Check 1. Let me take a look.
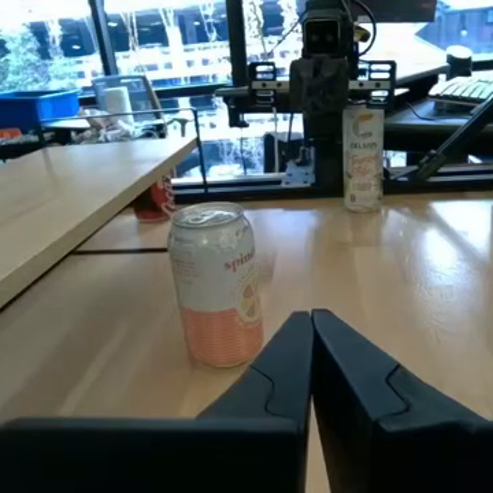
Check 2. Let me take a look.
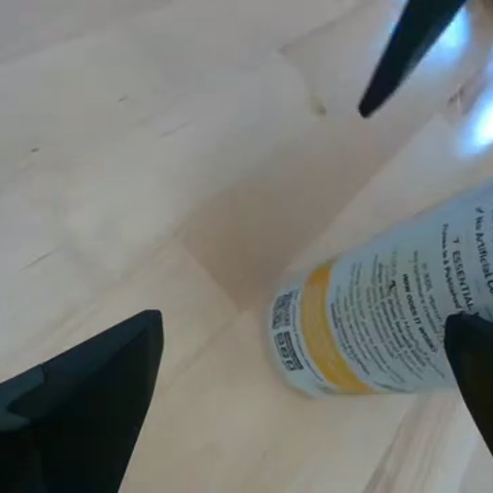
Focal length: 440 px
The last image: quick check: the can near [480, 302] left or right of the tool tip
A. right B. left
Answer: A
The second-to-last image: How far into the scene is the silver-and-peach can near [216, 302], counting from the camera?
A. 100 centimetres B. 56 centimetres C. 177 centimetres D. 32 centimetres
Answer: D
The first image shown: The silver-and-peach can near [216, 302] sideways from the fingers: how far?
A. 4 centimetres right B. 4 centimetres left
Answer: B
